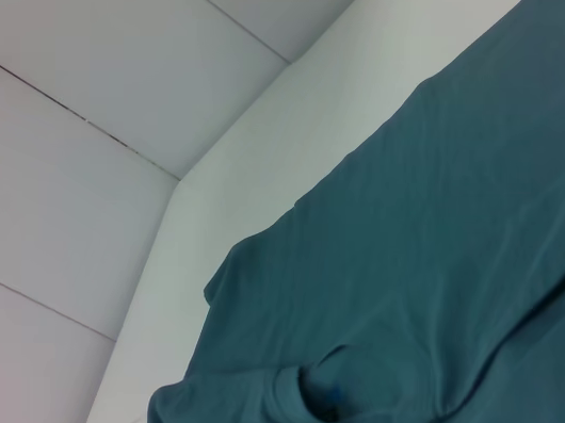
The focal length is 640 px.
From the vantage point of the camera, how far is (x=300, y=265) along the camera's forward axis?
0.639 metres

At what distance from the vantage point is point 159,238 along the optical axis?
48.00 inches

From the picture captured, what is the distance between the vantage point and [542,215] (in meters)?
0.392

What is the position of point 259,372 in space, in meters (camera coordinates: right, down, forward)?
(-0.021, 0.147, 0.588)

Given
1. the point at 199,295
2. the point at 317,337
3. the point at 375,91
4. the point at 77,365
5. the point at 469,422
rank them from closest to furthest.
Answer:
the point at 469,422, the point at 317,337, the point at 375,91, the point at 199,295, the point at 77,365

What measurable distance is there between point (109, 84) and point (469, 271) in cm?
92.1

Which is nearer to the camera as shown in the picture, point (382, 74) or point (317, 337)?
point (317, 337)

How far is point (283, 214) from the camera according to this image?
2.477 ft

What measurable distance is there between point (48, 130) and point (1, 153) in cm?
10.9

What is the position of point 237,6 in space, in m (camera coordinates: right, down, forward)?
(-0.072, -0.324, 1.034)

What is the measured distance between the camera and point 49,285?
106.5 cm

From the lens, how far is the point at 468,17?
0.632m

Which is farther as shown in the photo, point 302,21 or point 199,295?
point 302,21

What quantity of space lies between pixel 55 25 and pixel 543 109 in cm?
90.4

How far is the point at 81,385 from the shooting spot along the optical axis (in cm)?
101.7

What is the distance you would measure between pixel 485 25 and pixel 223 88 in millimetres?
627

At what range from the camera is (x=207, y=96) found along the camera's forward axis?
3.830 feet

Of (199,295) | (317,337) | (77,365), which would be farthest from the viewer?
(77,365)

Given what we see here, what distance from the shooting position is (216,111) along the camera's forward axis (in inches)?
46.80

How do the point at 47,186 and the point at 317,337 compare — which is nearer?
the point at 317,337

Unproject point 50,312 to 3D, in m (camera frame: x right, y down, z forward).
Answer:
(-0.376, 0.165, 1.043)

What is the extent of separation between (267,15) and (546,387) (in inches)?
33.30

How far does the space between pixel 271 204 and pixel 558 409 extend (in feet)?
1.767
